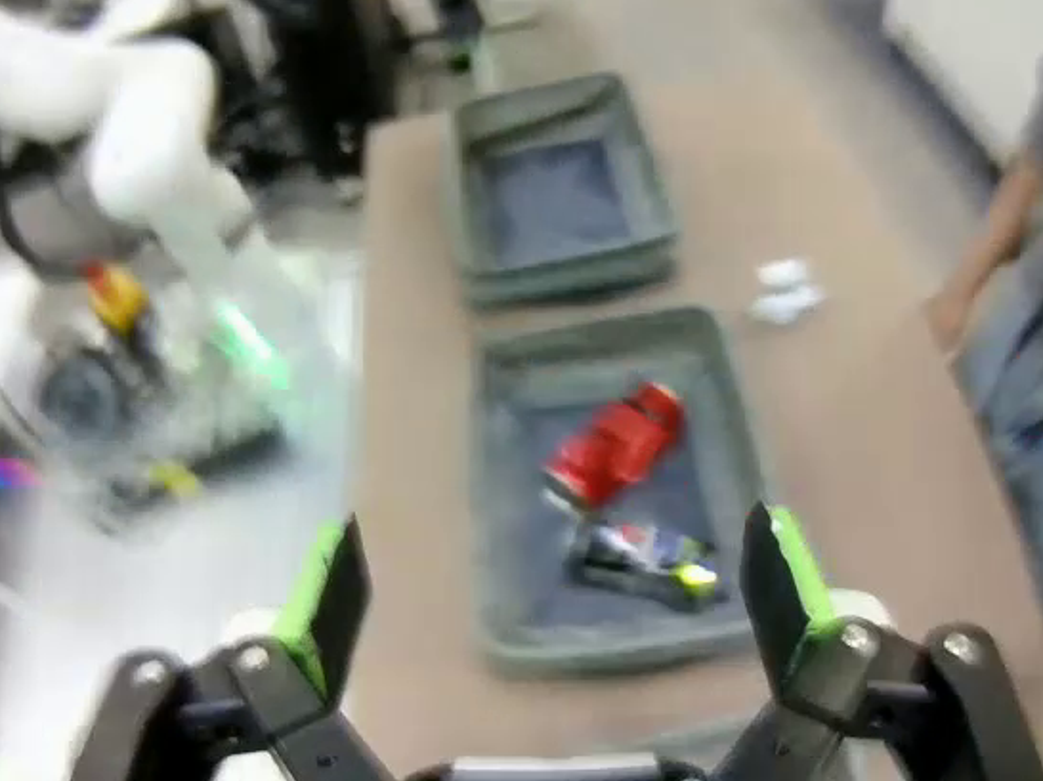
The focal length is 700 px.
| the crushed red can width, estimated | 0.065m |
| the crushed red can z distance from camera | 0.555m |
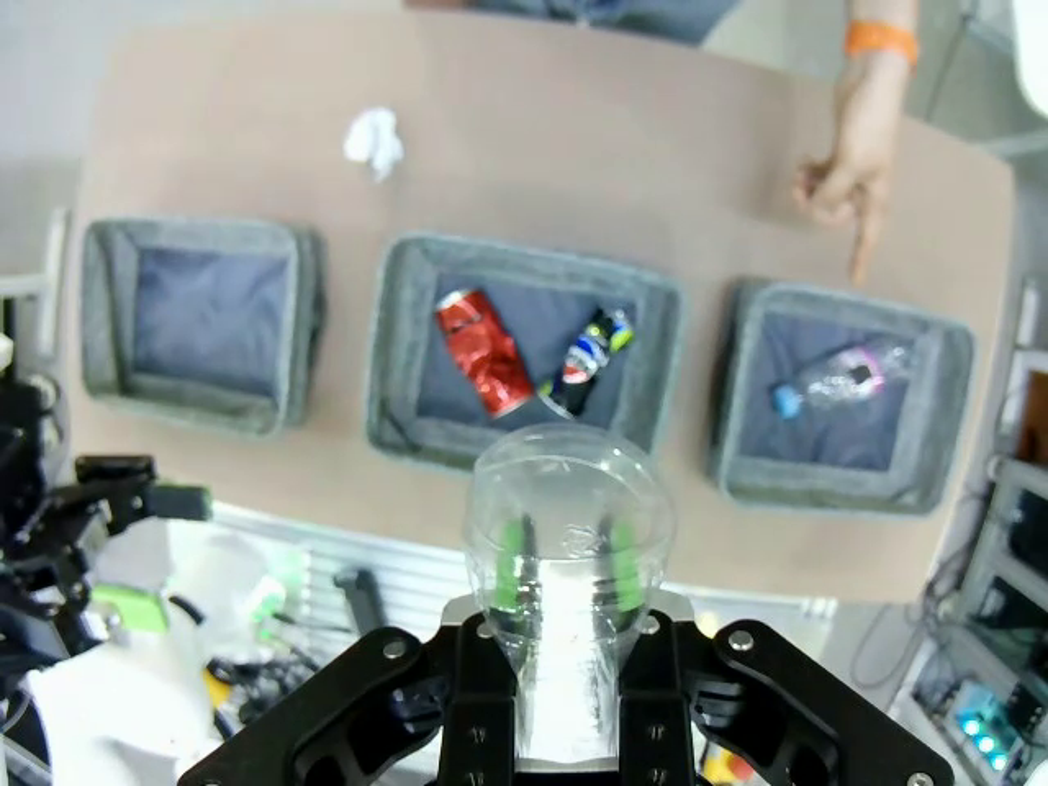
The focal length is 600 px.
| the red can at 482,347 width, estimated | 0.060m |
| the bottle at 853,375 z distance from camera | 0.555m |
